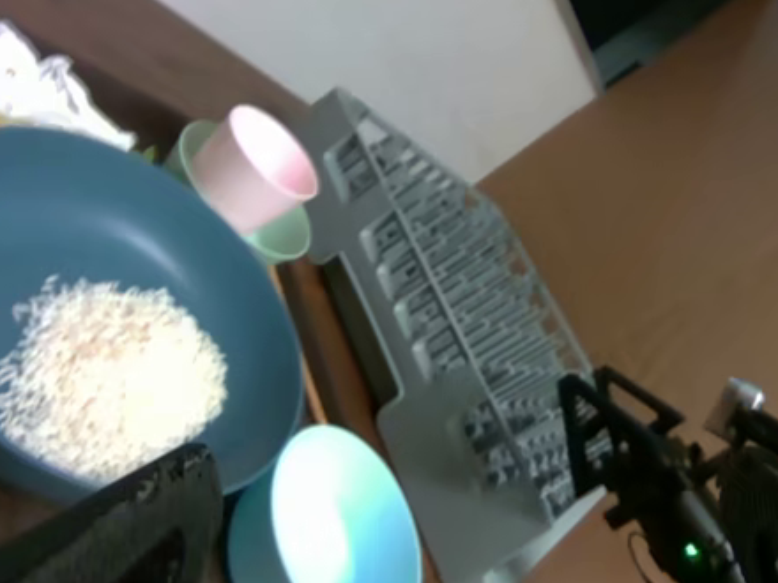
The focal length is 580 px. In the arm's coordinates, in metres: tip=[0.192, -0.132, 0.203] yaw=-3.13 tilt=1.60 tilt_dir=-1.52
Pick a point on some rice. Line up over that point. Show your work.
Rice: pixel (105, 378)
Spot straight below the gripper: below the picture
Gap right in the picture: about -0.032 m
Gap up in the picture: about 0.167 m
Picture right, in the arm's axes = (cos(yaw), sin(yaw)) = (cos(-3.13), sin(-3.13)) = (-1.000, -0.012)
Picture up, in the arm's axes = (-sin(yaw), cos(yaw)) = (0.012, -1.000)
Move = gap right * picture right + gap up * picture up = -0.032 * (-1.000, -0.012) + 0.167 * (0.012, -1.000) = (0.034, -0.167) m
Target = tip + move = (0.192, -0.132) + (0.034, -0.167) = (0.226, -0.299) m
Distance to move = sqrt(0.034^2 + (-0.167)^2) = 0.170 m
Lined up to begin with (within 0.02 m)? 0.170 >= 0.02, so no
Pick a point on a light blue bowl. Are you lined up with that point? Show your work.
Light blue bowl: pixel (331, 520)
Spot straight below the gripper: below the picture
Gap right in the picture: about 0.127 m
Gap up in the picture: about 0.198 m
Picture right, in the arm's axes = (cos(yaw), sin(yaw)) = (cos(-3.13), sin(-3.13)) = (-1.000, -0.012)
Picture up, in the arm's axes = (-sin(yaw), cos(yaw)) = (0.012, -1.000)
Move = gap right * picture right + gap up * picture up = 0.127 * (-1.000, -0.012) + 0.198 * (0.012, -1.000) = (-0.125, -0.200) m
Target = tip + move = (0.192, -0.132) + (-0.125, -0.200) = (0.067, -0.332) m
Distance to move = sqrt((-0.125)^2 + (-0.200)^2) = 0.236 m
Lined up (within 0.02 m)? 0.236 >= 0.02, so no
